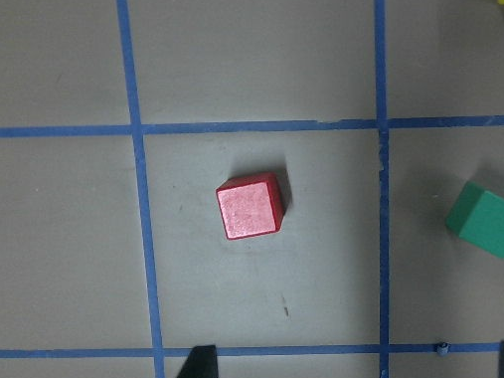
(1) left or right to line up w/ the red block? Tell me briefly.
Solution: Left, judging by the image.
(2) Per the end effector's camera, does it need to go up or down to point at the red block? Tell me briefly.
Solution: Direction: up.
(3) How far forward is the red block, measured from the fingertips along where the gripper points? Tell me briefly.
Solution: The red block: 0.255 metres.
